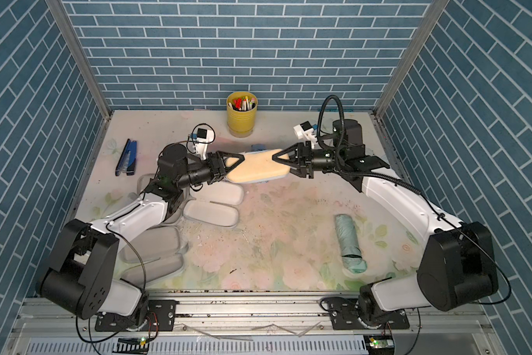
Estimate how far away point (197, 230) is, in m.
0.905
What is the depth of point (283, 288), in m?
0.803
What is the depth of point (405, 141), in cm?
110.0
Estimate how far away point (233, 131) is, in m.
1.131
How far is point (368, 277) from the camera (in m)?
0.822
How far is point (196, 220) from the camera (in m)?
0.916
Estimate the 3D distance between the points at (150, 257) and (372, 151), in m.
0.887
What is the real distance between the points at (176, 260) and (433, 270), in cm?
63.9
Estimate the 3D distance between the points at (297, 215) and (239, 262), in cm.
24.1
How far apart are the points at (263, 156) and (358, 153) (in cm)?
23.3
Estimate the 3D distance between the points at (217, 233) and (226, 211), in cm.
7.8
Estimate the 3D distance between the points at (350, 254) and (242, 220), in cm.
33.1
